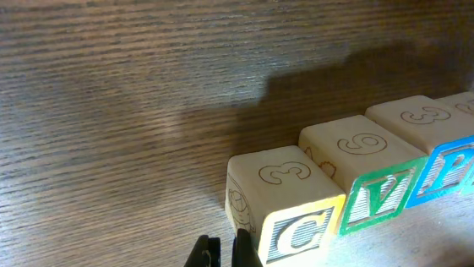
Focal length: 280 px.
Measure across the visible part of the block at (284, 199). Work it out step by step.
Physical span ~ 4.0 cm
Edges: (273, 149), (297, 260)
Apparent span = sqrt((297 - 273)**2 + (260 - 149)**2) = 114 px
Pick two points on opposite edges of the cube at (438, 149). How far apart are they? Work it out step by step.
Physical span ~ 4.1 cm
Edges: (415, 96), (457, 190)
Apparent span = sqrt((457 - 415)**2 + (190 - 96)**2) = 103 px
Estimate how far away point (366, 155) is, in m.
0.09
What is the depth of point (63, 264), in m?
0.11
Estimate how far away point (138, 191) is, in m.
0.10
